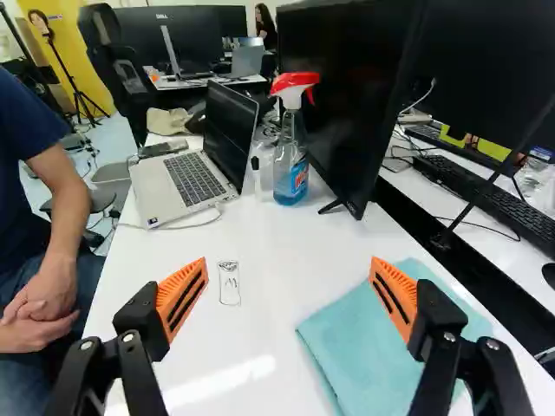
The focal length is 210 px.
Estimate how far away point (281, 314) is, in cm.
32.0
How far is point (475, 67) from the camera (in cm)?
42.6
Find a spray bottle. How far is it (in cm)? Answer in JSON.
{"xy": [290, 86], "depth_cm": 36.0}
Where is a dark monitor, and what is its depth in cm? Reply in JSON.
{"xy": [359, 43], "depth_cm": 30.3}
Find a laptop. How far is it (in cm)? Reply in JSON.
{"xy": [178, 185], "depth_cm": 55.2}
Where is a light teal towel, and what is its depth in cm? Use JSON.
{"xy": [370, 374], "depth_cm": 25.1}
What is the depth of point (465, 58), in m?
0.439
